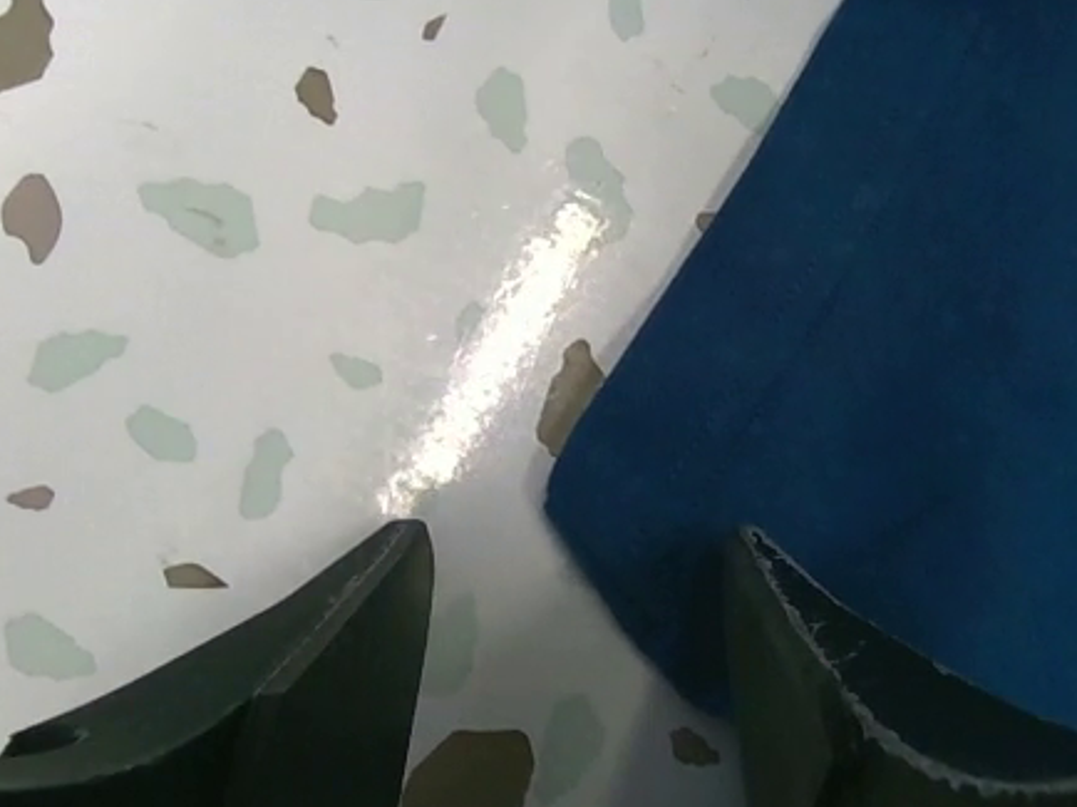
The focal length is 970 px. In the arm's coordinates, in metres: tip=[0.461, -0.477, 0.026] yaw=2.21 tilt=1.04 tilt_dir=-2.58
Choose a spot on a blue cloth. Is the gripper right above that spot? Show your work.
Blue cloth: at (1033, 326)
Where the gripper would land: (568, 546)
Offset right in the picture ~ 0.079 m
Offset up in the picture ~ 0.037 m
Picture right, in the arm's axes = (cos(yaw), sin(yaw)) = (cos(2.21), sin(2.21)) = (-0.597, 0.803)
Picture up, in the arm's axes = (-sin(yaw), cos(yaw)) = (-0.803, -0.597)
Move = offset right * picture right + offset up * picture up = 0.079 * (-0.597, 0.803) + 0.037 * (-0.803, -0.597) = (-0.077, 0.041) m
Goal = tip + move = (0.461, -0.477) + (-0.077, 0.041) = (0.384, -0.436) m
Length of the move = sqrt((-0.077)**2 + 0.041**2) = 0.087 m
Lined up (within 0.02 m)? 0.087 >= 0.02, so no
